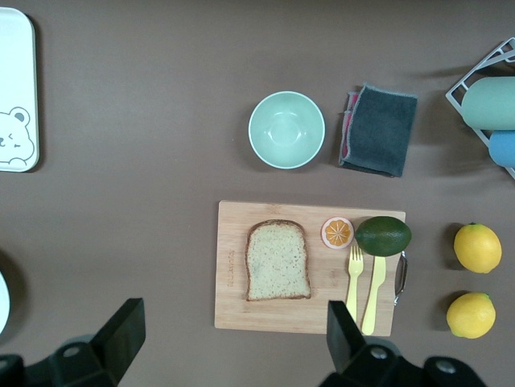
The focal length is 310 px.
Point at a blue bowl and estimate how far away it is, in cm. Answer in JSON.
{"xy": [286, 126], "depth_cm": 52.8}
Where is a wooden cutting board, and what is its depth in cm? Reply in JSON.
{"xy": [301, 316], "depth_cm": 57.4}
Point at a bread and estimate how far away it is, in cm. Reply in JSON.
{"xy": [276, 251], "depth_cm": 55.4}
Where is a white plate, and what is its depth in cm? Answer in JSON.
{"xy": [18, 102], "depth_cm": 53.3}
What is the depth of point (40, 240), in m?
0.569
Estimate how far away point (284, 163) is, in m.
0.512
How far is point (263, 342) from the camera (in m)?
0.591
